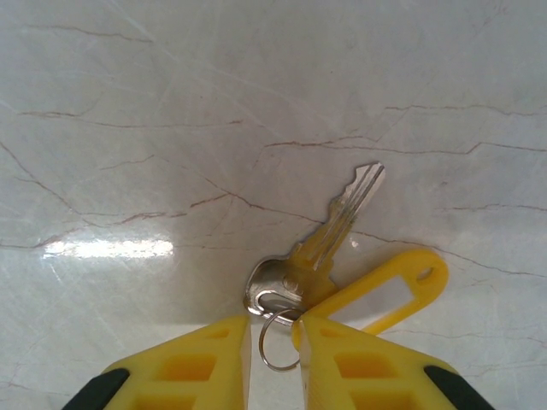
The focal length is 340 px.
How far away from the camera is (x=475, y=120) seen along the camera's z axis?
78mm

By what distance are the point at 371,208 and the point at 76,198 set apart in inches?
2.85

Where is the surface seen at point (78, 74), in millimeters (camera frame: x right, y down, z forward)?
(-39, -27, 68)

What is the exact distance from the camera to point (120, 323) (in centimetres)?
9.6

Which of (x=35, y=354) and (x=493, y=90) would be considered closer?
(x=493, y=90)

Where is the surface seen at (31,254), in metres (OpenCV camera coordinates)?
(-0.061, 0.012, 0.085)

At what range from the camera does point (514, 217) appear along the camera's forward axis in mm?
90

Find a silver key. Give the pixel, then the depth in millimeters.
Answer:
(342, 218), 86 millimeters

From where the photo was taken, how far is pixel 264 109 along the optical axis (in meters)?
0.07

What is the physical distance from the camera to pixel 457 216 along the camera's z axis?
0.09 metres

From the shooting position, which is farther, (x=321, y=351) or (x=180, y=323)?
(x=180, y=323)

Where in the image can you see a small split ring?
(275,348)

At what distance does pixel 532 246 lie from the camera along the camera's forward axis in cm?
9.4

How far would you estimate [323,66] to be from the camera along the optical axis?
71 mm

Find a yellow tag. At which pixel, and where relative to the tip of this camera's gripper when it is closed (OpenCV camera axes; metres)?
(389, 290), offset (0.033, -0.010, 0.004)

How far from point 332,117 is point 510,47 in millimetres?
40

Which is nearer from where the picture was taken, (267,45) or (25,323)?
(267,45)

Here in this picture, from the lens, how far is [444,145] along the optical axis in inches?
3.14

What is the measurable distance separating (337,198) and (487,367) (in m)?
0.09

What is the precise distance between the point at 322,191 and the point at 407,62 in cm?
3.4
